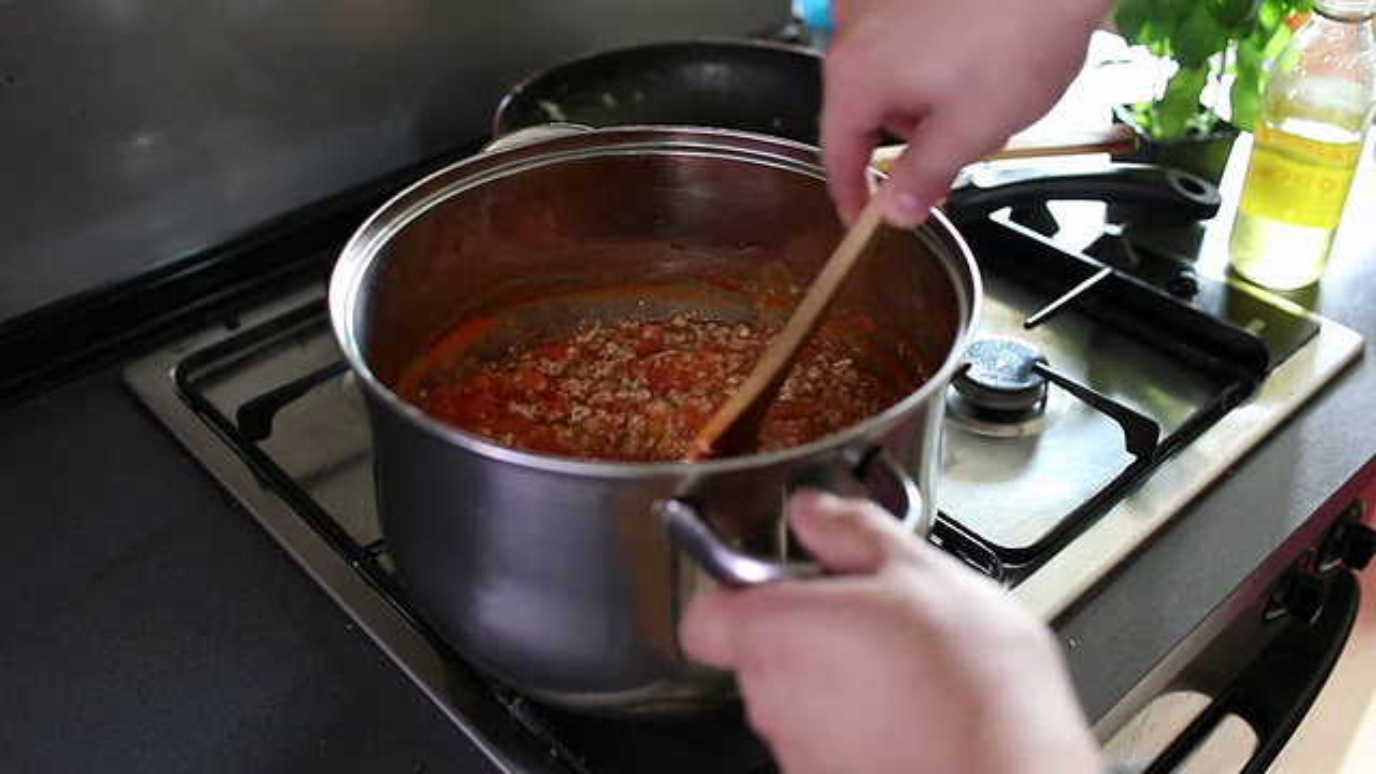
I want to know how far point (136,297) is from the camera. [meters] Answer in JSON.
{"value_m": 0.972}
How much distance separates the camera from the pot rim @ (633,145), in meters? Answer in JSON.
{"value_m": 0.838}
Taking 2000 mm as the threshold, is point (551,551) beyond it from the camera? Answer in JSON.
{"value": false}
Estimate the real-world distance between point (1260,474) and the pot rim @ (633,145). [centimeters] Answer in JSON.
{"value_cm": 32.2}
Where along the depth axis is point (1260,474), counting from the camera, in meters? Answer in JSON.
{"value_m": 0.879}
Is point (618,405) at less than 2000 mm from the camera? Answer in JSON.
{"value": true}
